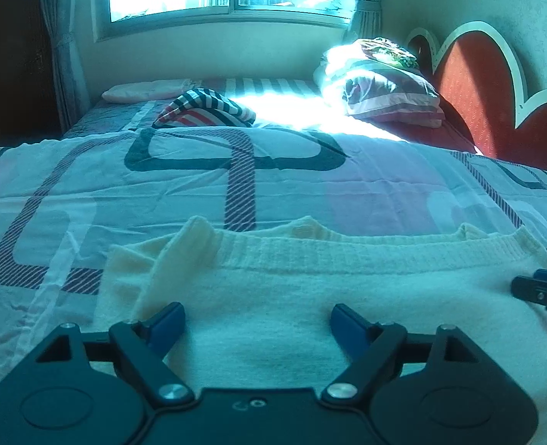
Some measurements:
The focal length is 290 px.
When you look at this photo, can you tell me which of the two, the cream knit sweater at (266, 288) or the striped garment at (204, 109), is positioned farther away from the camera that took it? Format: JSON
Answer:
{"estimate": "striped garment"}
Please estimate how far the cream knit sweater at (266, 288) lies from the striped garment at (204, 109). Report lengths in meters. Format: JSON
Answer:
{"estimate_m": 0.696}
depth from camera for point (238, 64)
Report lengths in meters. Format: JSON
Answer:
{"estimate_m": 1.598}
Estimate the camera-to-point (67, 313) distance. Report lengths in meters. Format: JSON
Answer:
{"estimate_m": 0.148}
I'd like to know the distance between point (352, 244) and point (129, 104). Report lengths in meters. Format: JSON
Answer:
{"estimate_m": 1.473}
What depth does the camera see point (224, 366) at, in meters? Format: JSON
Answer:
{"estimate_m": 0.127}
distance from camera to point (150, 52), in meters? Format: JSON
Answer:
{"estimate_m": 1.445}
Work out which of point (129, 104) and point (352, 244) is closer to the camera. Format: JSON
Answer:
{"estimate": "point (352, 244)"}
